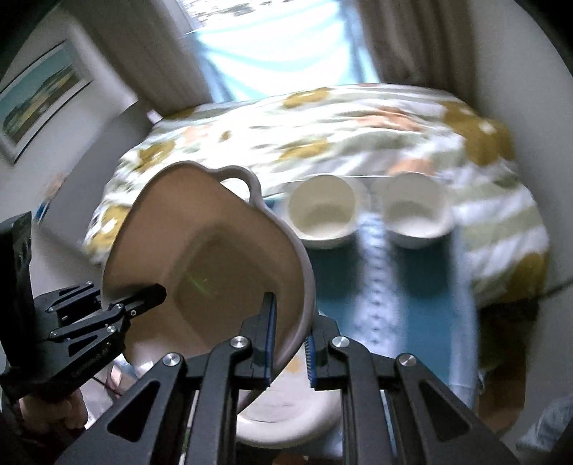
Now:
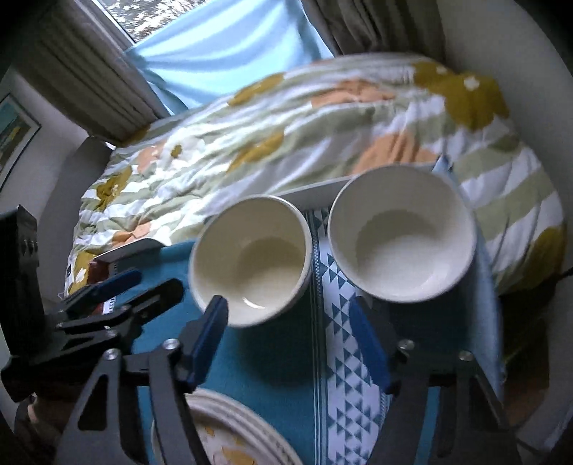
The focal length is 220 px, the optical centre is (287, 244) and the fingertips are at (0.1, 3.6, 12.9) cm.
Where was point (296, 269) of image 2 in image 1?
[342, 223]
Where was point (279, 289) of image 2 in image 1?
[331, 233]
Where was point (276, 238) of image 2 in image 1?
[334, 203]
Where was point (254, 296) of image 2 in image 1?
[312, 236]
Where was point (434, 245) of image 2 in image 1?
[430, 223]
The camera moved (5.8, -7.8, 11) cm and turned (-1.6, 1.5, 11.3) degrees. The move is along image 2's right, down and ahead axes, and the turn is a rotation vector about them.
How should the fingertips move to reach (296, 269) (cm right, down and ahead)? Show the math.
In image 1: (342, 223)
Lens distortion: small
Corrected for the turn = (342, 223) rotated by (1.6, -1.5, -11.3) degrees = (330, 207)
Disparity in y = 207 - 269 = -62 px
Pixels from centre = 207 - 244 = -37 px
Depth = (focal length × move down - pixels from centre × move ahead) / disparity = (220 × (-7.8) - (-37) × 11) / (-62) = (-1716 - (-407)) / (-62) = -1309 / (-62) = 21.1 cm
Right of the camera = (x - centre x) × depth / focal length = (296 - 287) × 21.1 / 220 = 0.9 cm
Down from the camera = (y - centre y) × depth / focal length = (269 - 244) × 21.1 / 220 = 2.4 cm
Offset = (right, down, depth) - fingertips = (0.9, 2.4, 21.1) - (0.1, 3.6, 12.9) = (0.8, -1.2, 8.2) cm
Would the fingertips close on that exact spot? no
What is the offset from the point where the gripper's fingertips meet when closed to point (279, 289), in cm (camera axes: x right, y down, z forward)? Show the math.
In image 1: (331, 233)
Lens distortion: small
Corrected for the turn = (331, 233) rotated by (1.6, -1.5, -11.3) degrees = (322, 219)
Disparity in y = 219 - 289 = -70 px
Pixels from centre = 219 - 244 = -25 px
Depth = (focal length × move down - pixels from centre × move ahead) / disparity = (220 × (-7.8) - (-25) × 11) / (-70) = (-1716 - (-275)) / (-70) = -1441 / (-70) = 20.6 cm
Right of the camera = (x - centre x) × depth / focal length = (279 - 287) × 20.6 / 220 = -0.7 cm
Down from the camera = (y - centre y) × depth / focal length = (289 - 244) × 20.6 / 220 = 4.2 cm
Offset = (right, down, depth) - fingertips = (-0.7, 4.2, 20.6) - (0.1, 3.6, 12.9) = (-0.8, 0.6, 7.7) cm
Would the fingertips close on that exact spot? no
